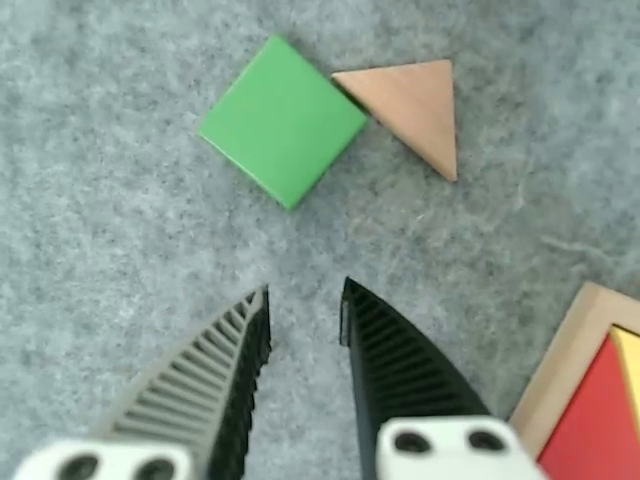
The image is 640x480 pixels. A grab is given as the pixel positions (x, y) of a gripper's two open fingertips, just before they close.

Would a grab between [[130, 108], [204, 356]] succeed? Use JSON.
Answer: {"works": false, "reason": "misses"}

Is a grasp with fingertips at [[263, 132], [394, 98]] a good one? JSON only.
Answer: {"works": false, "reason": "too_narrow"}

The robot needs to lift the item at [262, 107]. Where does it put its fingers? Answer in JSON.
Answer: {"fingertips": [[186, 161], [470, 69]]}

